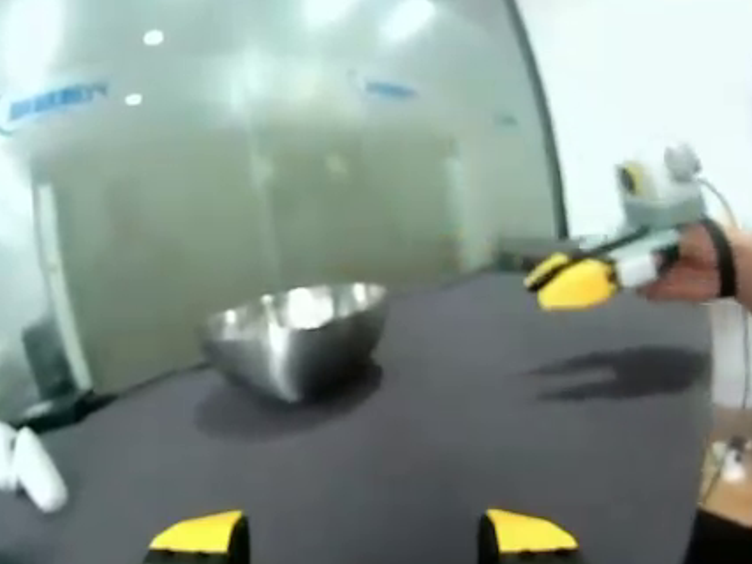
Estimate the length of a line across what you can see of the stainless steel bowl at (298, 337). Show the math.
Actual size ~ 16.1 cm
Edges: (206, 357), (380, 334)
Size in pixels = sqrt((380 - 206)**2 + (357 - 334)**2) = 176 px
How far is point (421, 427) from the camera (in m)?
0.279
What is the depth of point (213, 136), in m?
0.596
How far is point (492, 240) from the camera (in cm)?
109.2
